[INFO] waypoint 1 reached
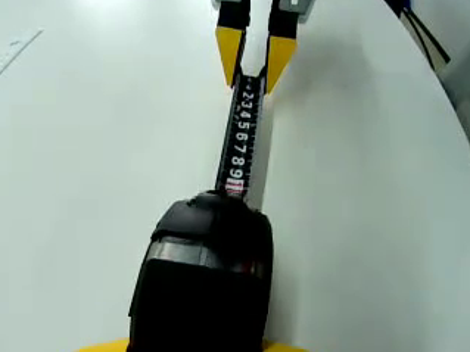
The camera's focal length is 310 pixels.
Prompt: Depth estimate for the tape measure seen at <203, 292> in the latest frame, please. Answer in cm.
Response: 8.6 centimetres

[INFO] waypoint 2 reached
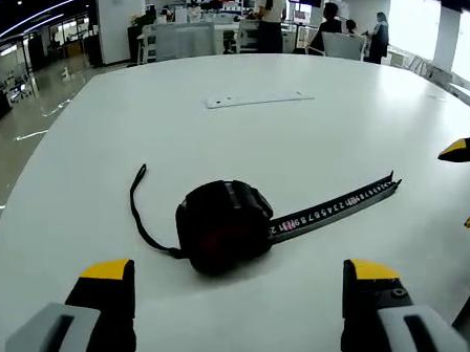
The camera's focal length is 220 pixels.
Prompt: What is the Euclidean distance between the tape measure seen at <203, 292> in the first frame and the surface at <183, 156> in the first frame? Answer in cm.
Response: 15.2 centimetres

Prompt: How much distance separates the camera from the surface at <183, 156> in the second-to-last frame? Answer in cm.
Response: 22.8 centimetres

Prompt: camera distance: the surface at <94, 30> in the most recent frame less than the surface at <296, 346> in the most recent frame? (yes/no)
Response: No

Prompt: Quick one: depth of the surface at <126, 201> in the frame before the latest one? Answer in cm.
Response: 20.3 centimetres

